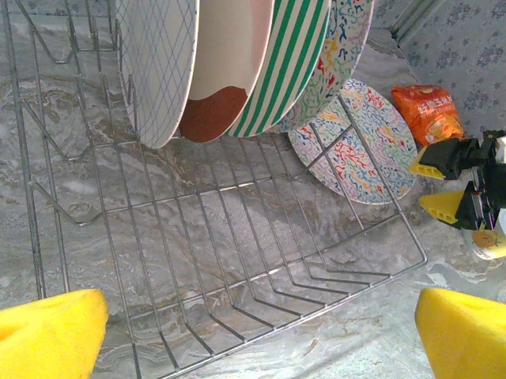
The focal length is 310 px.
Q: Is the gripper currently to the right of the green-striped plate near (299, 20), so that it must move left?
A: No.
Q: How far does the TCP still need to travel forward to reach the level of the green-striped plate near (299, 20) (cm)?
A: Roughly 26.5 centimeters.
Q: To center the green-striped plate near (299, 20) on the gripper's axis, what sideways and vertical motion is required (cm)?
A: 3.6 centimeters right, then 9.1 centimeters up.
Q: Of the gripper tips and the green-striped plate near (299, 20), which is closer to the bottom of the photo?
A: The gripper tips.
